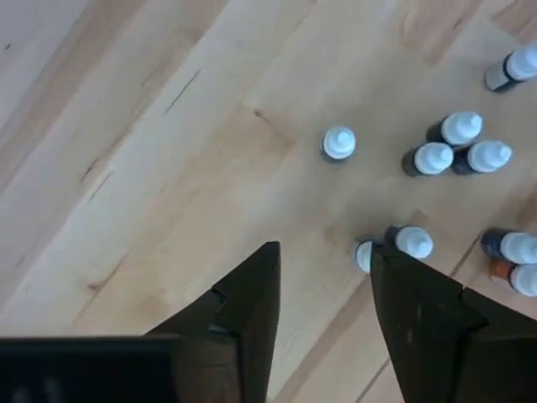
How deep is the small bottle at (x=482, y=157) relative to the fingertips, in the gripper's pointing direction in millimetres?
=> 98
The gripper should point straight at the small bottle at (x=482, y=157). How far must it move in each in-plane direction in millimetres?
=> 90 right, 9 up
